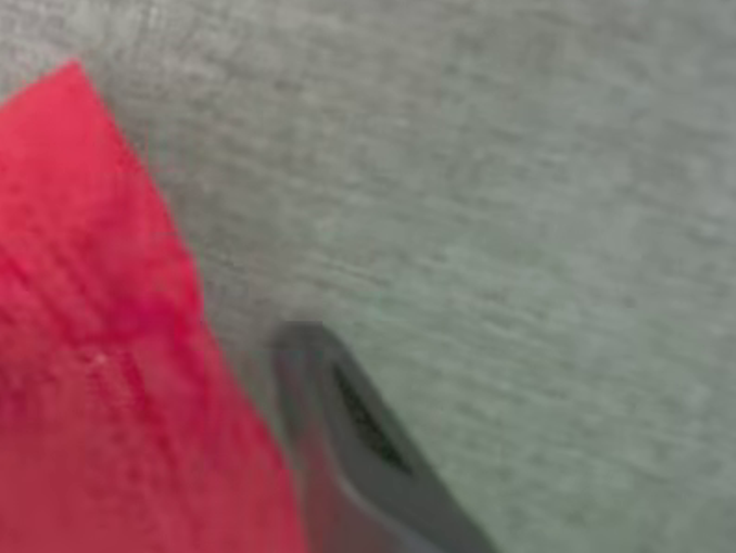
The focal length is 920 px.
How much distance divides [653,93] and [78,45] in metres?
0.061

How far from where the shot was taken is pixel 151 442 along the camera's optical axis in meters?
0.102

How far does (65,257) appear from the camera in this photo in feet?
0.304

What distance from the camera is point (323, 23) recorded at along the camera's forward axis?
0.101 meters

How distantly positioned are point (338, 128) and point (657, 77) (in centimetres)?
3.3

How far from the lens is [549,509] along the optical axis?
11.2cm

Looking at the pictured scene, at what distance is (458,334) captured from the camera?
10.7cm

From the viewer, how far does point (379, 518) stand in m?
0.082

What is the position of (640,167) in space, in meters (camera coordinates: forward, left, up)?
(0.108, -0.027, 0.011)

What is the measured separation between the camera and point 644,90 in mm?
107

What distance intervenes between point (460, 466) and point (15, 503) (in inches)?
2.02

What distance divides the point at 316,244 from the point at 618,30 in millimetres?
38

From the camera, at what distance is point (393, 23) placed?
0.103 meters

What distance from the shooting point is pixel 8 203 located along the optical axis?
3.54 inches

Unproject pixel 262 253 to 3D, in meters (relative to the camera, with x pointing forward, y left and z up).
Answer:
(0.103, 0.012, 0.003)

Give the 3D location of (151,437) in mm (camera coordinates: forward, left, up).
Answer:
(102, 24, -18)

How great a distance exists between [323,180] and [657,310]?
38 millimetres
